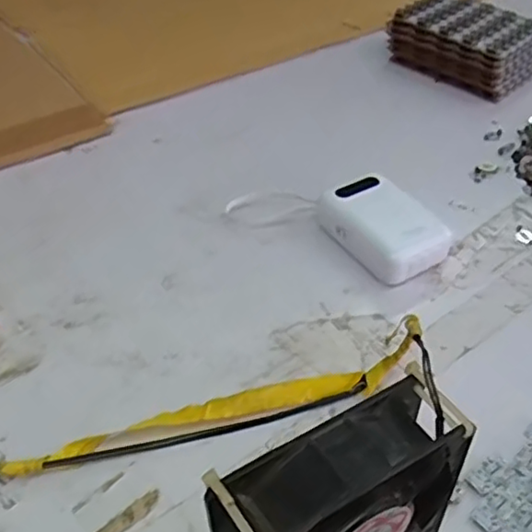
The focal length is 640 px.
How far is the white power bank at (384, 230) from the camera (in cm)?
53.4
